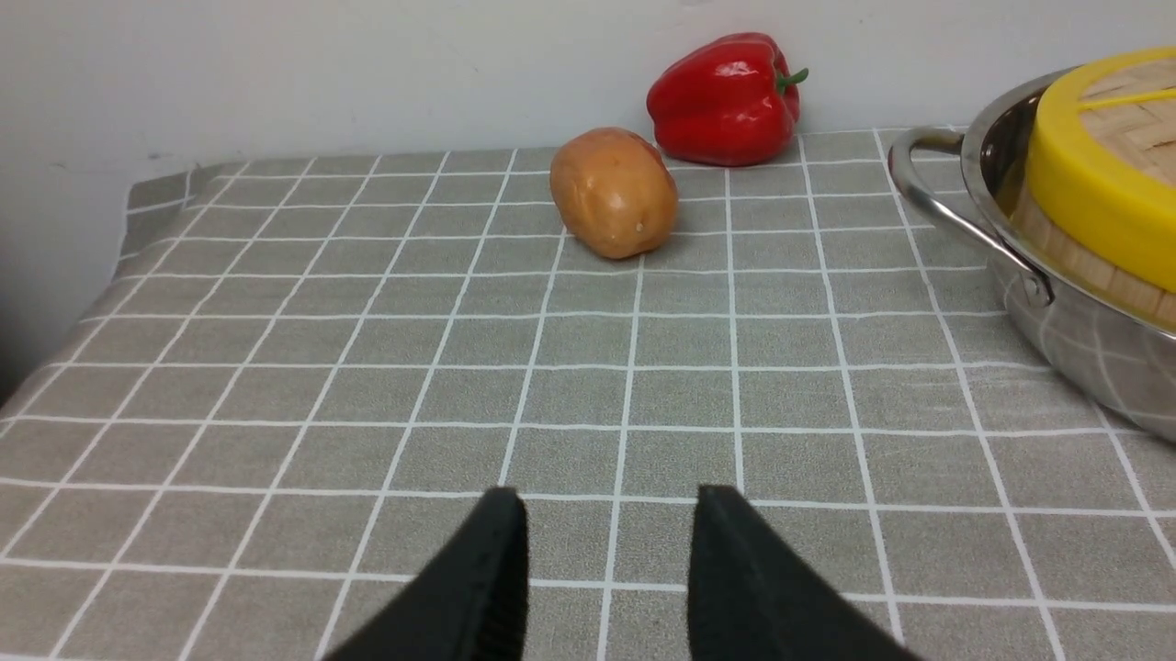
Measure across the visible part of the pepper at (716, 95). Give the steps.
Actual size: about 8.9 cm
Edges: (654, 83), (799, 111)
Size in pixels = sqrt((799 - 654)^2 + (111 - 83)^2) = 148 px
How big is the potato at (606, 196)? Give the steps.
Actual size: about 5.9 cm
Edges: (562, 219), (665, 168)
Size in pixels = sqrt((665 - 562)^2 + (219 - 168)^2) = 115 px
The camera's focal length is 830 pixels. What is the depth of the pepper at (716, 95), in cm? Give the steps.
Depth = focal length * actual size / size in pixels = 830 * 8.9 / 148 = 49.9 cm
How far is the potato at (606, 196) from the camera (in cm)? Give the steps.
Depth = focal length * actual size / size in pixels = 830 * 5.9 / 115 = 42.6 cm
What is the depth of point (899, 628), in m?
0.262
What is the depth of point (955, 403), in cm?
33.7
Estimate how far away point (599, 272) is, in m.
0.433
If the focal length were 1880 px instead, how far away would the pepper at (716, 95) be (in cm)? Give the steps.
Depth = focal length * actual size / size in pixels = 1880 * 8.9 / 148 = 113.1 cm
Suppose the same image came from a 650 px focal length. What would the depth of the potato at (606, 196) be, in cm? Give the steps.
Depth = focal length * actual size / size in pixels = 650 * 5.9 / 115 = 33.3 cm
